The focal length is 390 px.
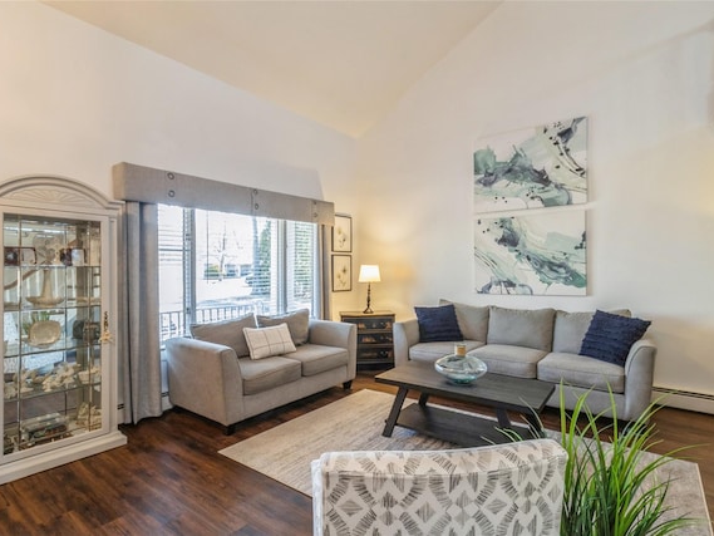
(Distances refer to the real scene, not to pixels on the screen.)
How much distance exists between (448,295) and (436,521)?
164 inches

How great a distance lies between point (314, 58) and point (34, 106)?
2.53m

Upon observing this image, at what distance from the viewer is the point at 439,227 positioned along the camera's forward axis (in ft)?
16.4

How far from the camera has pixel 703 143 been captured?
3.44 m

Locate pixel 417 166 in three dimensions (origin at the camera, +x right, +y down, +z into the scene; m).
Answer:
(0.80, -1.35, 5.20)

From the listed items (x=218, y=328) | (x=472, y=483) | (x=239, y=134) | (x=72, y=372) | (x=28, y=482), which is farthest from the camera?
(x=239, y=134)

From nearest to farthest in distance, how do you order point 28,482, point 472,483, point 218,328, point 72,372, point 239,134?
point 472,483 → point 28,482 → point 72,372 → point 218,328 → point 239,134

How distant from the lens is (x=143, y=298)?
3315mm

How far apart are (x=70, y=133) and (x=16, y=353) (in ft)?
5.38

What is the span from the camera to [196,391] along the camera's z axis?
10.4 ft

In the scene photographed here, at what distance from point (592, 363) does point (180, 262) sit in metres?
3.79

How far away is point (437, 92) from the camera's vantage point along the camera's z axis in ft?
16.4

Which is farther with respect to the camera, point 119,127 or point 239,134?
point 239,134

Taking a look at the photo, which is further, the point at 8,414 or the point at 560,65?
the point at 560,65

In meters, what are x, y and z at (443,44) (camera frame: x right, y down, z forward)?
(1.03, -2.66, 4.68)

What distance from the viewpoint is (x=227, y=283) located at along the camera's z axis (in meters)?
4.17

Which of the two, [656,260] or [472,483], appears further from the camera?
[656,260]

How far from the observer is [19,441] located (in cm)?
252

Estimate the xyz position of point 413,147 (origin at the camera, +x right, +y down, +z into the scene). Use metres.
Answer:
(0.75, -1.60, 5.23)

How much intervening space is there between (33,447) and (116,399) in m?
0.51

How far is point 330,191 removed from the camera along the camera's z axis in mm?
5319

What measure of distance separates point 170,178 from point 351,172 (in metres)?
2.79

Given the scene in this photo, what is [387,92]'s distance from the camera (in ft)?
16.8
